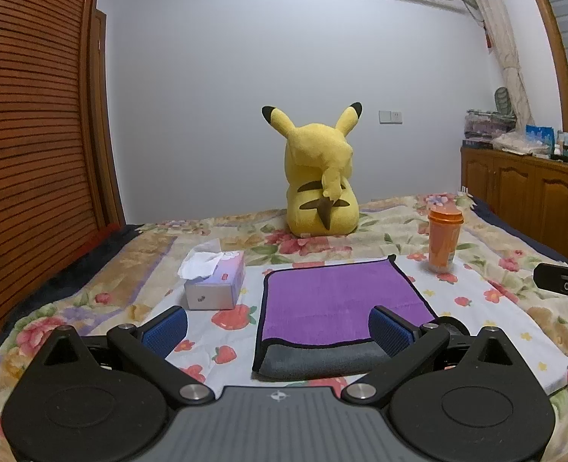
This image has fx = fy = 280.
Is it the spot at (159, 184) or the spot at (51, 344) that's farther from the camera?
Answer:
the spot at (159, 184)
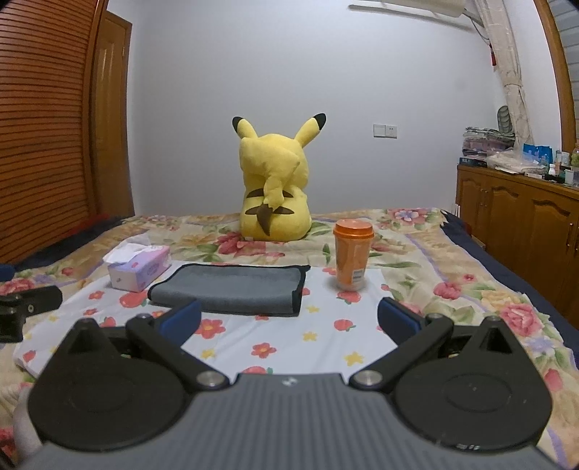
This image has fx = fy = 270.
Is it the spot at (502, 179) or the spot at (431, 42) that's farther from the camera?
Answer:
the spot at (431, 42)
